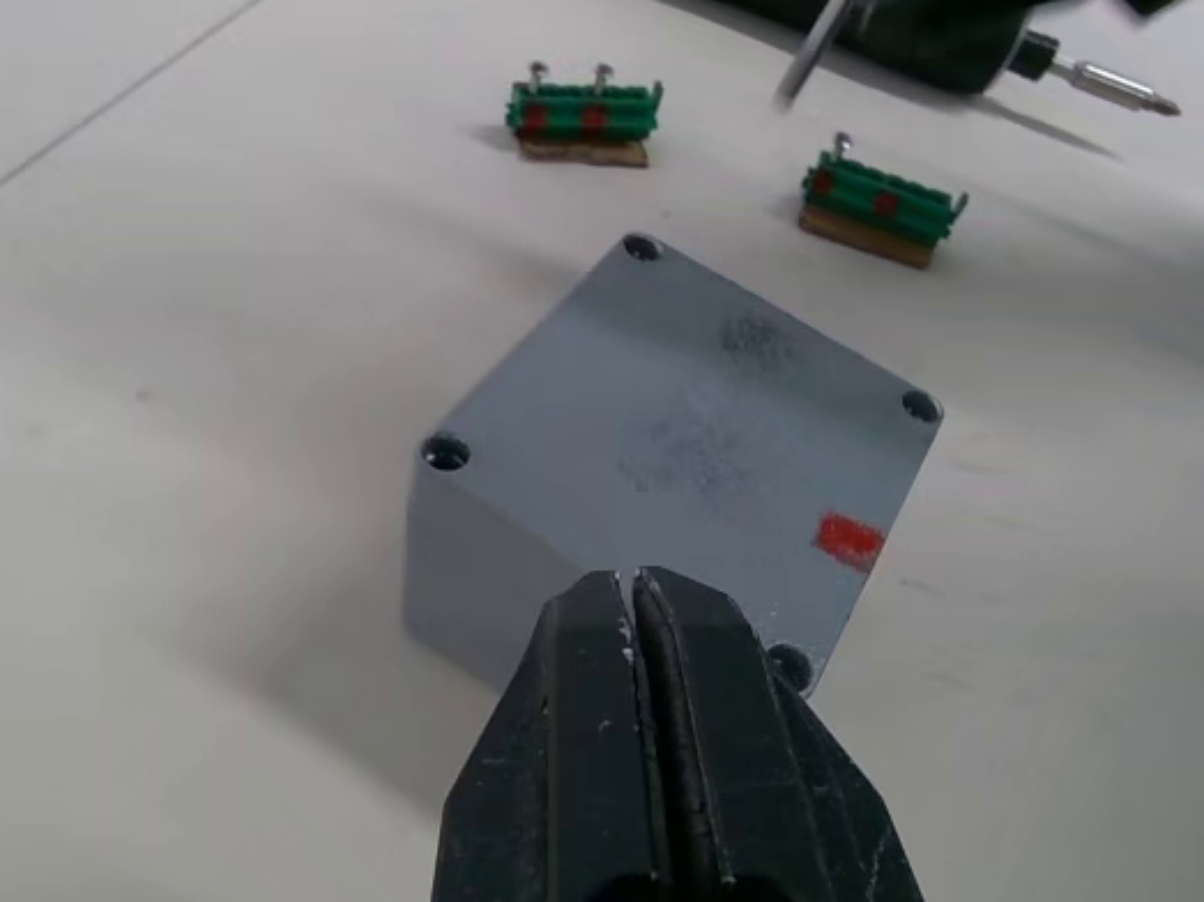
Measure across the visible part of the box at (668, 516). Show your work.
True size ~ 7.2 cm
Edges: (463, 397), (847, 620)
Apparent size = sqrt((847 - 463)**2 + (620 - 397)**2) = 444 px
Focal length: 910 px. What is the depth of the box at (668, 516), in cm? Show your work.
Distance = focal length * true size / apparent size = 910 * 7.2 / 444 = 14.8 cm
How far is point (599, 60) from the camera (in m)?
0.319
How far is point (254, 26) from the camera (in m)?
0.296
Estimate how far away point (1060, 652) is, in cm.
21.1
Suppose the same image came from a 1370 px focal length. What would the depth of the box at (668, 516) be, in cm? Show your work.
Distance = focal length * true size / apparent size = 1370 * 7.2 / 444 = 22.2 cm
